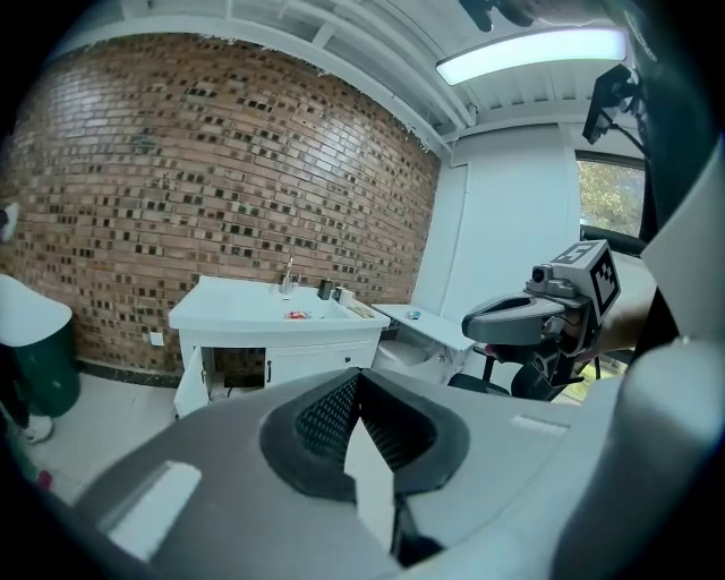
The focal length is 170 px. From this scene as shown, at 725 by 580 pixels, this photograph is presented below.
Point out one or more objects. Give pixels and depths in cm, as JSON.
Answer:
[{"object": "cabinet", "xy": [297, 365], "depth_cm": 74.9}]

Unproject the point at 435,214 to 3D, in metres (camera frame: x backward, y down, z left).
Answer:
(-1.725, -0.816, -0.799)

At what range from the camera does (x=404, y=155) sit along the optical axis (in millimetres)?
1351

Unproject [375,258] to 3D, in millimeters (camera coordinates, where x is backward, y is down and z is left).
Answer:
(-1462, -255, -105)

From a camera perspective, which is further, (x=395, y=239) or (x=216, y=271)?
(x=395, y=239)

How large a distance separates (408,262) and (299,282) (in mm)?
1107

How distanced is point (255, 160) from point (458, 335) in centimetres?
171.7

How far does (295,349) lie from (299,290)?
481mm

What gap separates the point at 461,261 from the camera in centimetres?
147.4

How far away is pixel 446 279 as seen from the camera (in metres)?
1.580

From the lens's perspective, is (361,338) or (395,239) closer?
(361,338)

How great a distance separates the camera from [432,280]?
1.714 metres

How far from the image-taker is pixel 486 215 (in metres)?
1.292

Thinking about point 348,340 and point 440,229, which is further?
point 440,229

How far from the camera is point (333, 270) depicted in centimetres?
125.8

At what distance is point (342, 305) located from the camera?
1146mm

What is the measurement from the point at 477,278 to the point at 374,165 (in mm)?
1297

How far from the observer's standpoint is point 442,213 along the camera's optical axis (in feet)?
5.436
